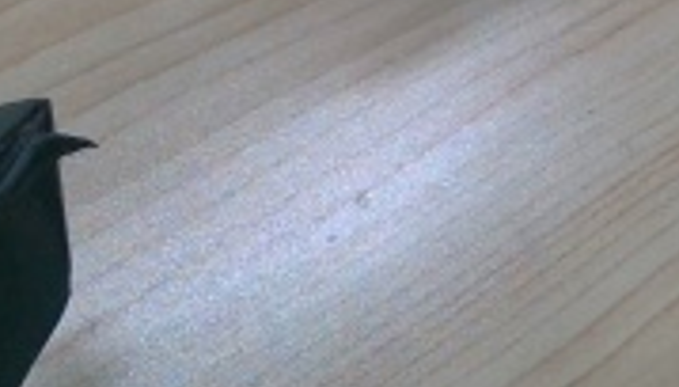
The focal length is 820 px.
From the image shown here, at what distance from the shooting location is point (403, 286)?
137mm

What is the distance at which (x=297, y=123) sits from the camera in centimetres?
14.7

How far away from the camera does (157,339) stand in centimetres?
12.5

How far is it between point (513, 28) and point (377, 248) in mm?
60

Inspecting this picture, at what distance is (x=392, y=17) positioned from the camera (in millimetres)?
164

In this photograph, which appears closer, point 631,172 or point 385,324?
point 385,324

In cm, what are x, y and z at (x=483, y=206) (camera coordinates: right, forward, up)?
(2.6, 14.8, -0.2)

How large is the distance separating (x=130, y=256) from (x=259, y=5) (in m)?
0.06

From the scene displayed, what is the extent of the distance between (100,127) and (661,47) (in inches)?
4.62

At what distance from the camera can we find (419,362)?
0.433ft

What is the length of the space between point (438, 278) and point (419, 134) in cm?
2.8

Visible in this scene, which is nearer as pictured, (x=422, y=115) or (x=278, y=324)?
(x=278, y=324)

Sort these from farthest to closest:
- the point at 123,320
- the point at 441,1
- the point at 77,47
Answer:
the point at 441,1 > the point at 77,47 > the point at 123,320

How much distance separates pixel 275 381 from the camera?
0.412ft

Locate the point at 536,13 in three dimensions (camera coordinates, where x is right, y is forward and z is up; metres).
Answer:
(0.042, 0.172, 0.038)

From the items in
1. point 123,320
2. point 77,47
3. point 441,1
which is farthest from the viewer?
point 441,1

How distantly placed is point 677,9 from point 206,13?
0.343 feet

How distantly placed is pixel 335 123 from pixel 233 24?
28 mm

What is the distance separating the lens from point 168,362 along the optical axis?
124mm

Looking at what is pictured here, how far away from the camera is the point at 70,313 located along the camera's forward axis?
0.12m

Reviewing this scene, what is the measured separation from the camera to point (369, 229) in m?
0.14

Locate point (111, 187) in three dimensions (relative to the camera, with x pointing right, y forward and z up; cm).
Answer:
(-3.7, 13.4, 0.1)
